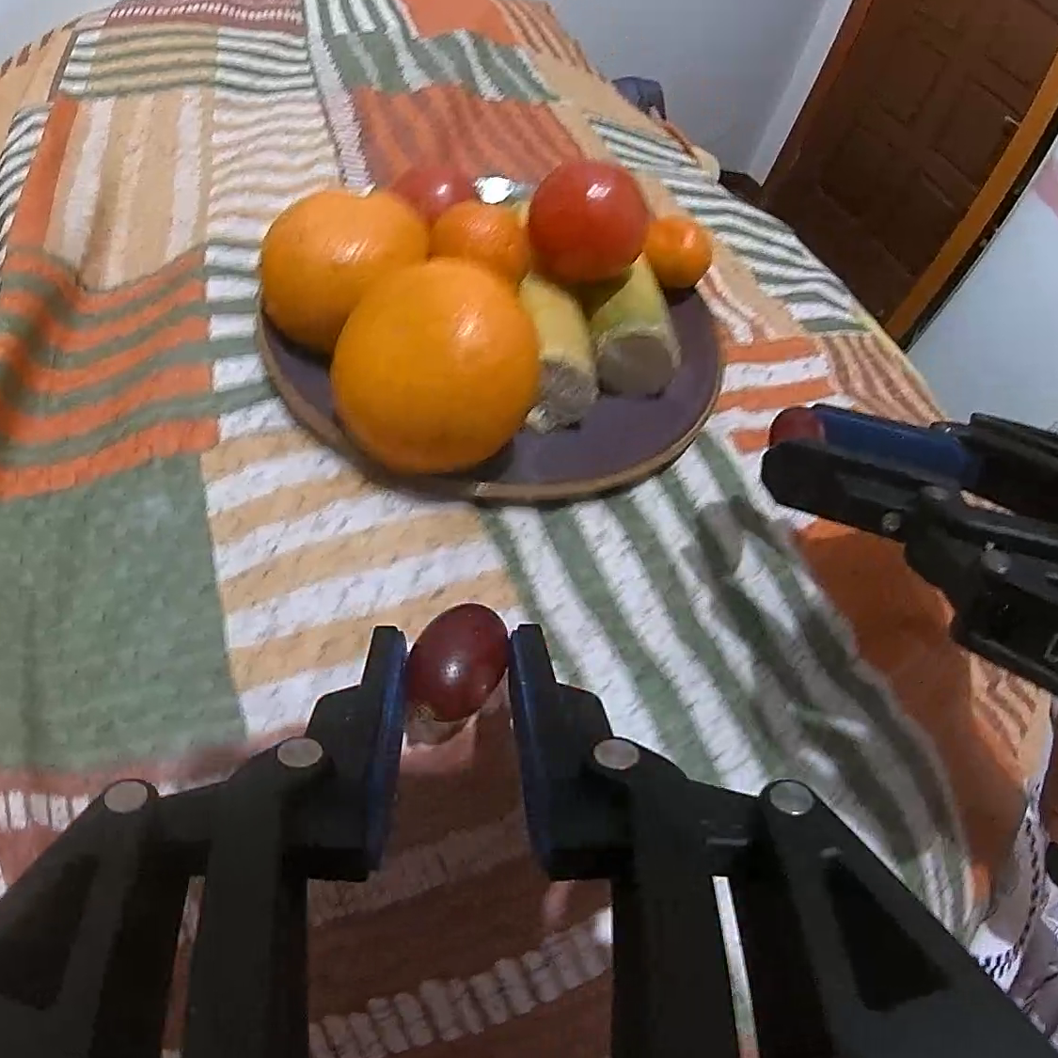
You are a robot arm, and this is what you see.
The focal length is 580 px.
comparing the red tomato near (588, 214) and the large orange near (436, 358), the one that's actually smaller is the red tomato.
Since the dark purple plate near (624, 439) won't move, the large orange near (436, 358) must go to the right in the image to meet it.
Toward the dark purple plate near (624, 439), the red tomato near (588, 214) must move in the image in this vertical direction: down.
